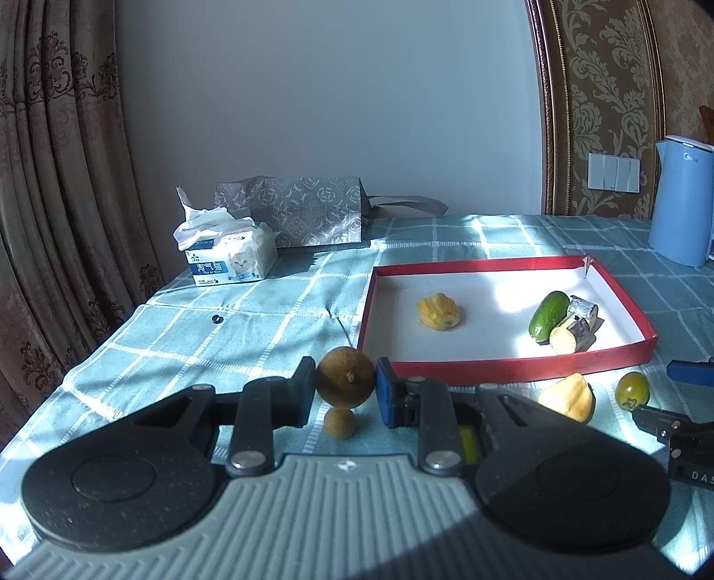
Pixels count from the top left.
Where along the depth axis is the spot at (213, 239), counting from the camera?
51.0 cm
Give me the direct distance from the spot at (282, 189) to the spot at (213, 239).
15.6 cm
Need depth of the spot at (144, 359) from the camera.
36.0 cm
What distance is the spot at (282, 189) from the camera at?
57.7 cm
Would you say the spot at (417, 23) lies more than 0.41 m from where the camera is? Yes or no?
yes
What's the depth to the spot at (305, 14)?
64.6 cm
